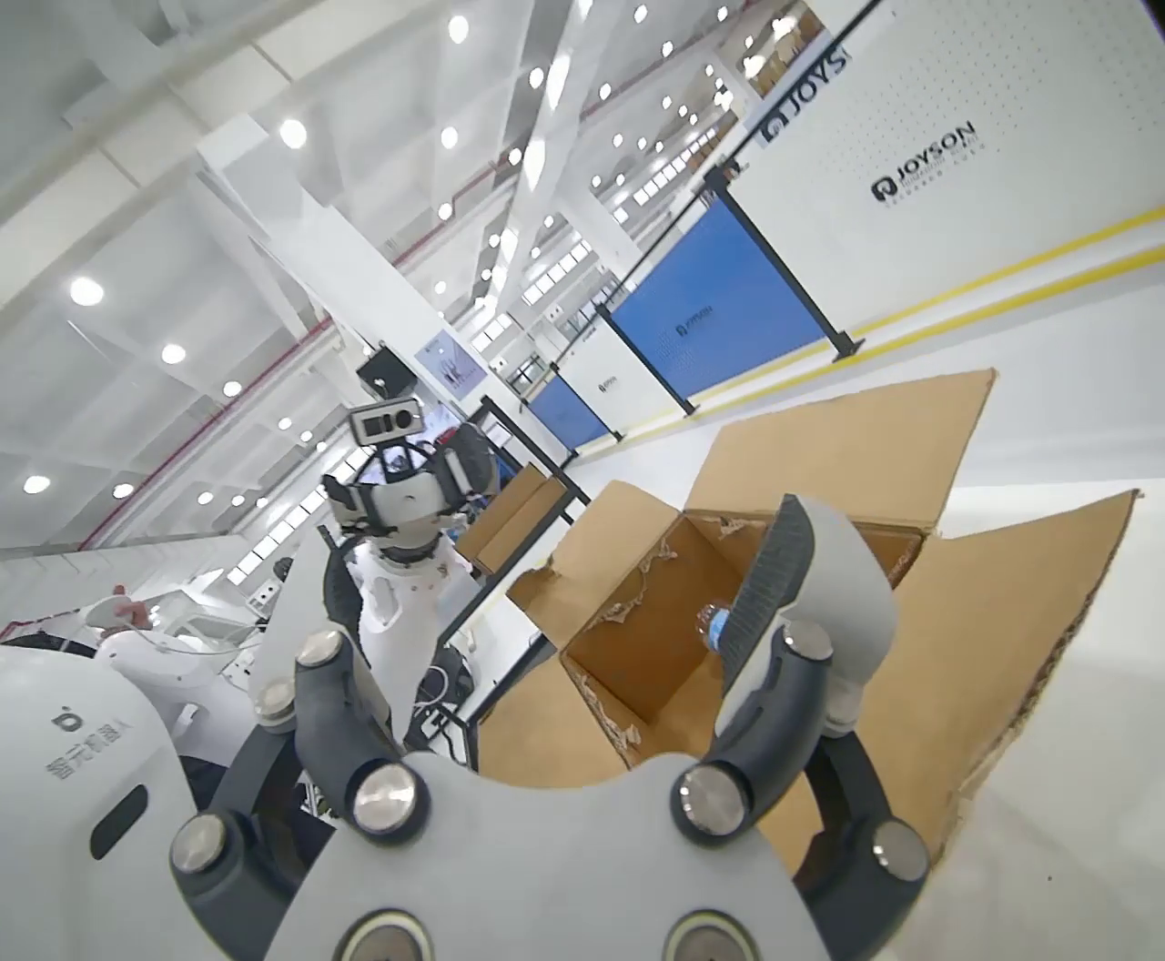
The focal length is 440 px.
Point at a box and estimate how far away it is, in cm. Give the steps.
Pixel: (528, 499)
Edges: (471, 561), (546, 477)
Size in pixels = √((546 − 471)² + (561 − 477)²) = 113 px
Real size ≈ 28.4 cm
Distance = focal length × real size ÷ size in pixels = 440 × 28.4 ÷ 113 = 110.6 cm
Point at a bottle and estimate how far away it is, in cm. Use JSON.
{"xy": [705, 622], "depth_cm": 55.3}
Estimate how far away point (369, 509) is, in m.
0.36
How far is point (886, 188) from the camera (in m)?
1.70
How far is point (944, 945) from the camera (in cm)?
23.4
